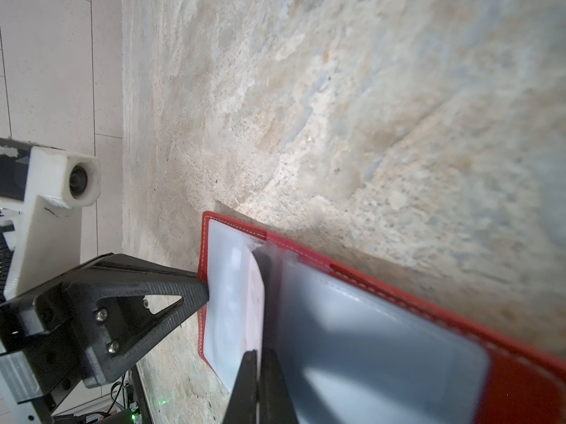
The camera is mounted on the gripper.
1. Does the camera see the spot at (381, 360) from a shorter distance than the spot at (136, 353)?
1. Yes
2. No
1.
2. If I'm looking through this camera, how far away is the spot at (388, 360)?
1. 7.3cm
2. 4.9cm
1.
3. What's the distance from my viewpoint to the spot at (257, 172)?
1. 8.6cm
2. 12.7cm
2.
